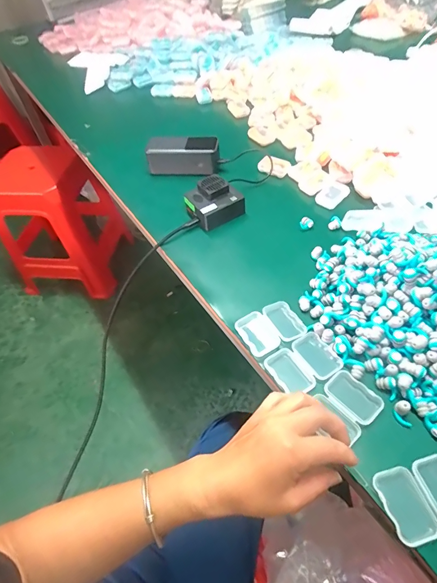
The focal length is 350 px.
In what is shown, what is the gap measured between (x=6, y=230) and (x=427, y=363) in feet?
4.841

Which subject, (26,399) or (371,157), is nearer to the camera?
(371,157)

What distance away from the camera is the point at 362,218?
1.700ft

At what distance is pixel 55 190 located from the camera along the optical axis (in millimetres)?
1167

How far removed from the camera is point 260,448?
0.288m

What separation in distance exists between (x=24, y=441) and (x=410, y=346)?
1.240 metres

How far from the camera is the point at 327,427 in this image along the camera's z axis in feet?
1.016

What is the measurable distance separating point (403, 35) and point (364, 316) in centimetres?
100.9

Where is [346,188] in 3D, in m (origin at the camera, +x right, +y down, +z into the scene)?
(0.214, -0.172, 0.581)

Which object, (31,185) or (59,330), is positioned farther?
(59,330)

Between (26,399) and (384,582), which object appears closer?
(384,582)

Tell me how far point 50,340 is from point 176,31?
117.7 cm

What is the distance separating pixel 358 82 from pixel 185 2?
2.145ft

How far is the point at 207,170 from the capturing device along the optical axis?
640 mm

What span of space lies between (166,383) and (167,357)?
0.300ft

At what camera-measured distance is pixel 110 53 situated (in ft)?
3.448

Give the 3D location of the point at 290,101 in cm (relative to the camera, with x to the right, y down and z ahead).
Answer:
(15.4, -40.7, 74.4)

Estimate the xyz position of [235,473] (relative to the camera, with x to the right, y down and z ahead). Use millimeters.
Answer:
(14, 150, 287)

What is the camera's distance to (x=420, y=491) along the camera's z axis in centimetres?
30.9

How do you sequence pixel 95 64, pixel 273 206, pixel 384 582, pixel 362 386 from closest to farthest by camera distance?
1. pixel 362 386
2. pixel 273 206
3. pixel 384 582
4. pixel 95 64

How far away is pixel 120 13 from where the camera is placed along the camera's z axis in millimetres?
1053

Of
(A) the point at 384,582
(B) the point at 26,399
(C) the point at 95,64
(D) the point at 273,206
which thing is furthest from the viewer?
(B) the point at 26,399

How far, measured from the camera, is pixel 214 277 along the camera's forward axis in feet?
1.829
